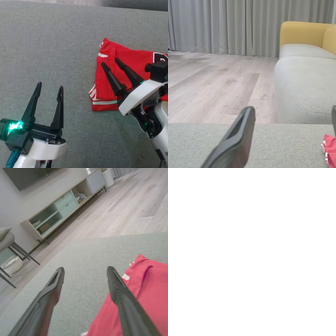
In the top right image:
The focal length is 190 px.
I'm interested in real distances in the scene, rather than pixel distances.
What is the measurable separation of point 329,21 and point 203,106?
9.503 feet

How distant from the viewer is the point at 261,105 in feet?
4.765

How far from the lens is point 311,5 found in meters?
3.353

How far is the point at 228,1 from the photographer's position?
3537mm

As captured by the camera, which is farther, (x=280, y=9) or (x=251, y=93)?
(x=280, y=9)

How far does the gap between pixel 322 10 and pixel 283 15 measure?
0.712 metres

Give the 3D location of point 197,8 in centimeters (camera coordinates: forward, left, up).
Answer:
(363.4, 91.2, 129.6)

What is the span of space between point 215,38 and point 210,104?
2464 millimetres

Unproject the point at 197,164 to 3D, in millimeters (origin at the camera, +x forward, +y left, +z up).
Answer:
(305, 82, -123)

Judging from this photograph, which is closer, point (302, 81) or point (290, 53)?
point (302, 81)

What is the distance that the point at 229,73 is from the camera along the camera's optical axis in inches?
93.61

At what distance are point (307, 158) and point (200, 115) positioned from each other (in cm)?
110.5

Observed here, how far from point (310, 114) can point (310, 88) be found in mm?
172

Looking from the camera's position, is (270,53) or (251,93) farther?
(270,53)

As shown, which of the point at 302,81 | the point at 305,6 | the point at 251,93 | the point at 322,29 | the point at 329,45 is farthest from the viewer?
the point at 305,6

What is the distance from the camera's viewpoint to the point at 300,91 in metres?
0.749

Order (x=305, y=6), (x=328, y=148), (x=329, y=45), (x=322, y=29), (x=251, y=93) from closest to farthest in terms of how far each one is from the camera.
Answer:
(x=328, y=148)
(x=251, y=93)
(x=329, y=45)
(x=322, y=29)
(x=305, y=6)

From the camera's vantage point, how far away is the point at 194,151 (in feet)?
1.120

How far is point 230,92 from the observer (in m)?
1.725

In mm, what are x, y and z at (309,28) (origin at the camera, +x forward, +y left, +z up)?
(2663, -809, 785)

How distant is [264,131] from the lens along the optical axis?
40.5cm

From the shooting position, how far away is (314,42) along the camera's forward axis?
2.678m

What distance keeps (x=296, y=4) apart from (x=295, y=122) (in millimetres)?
3202
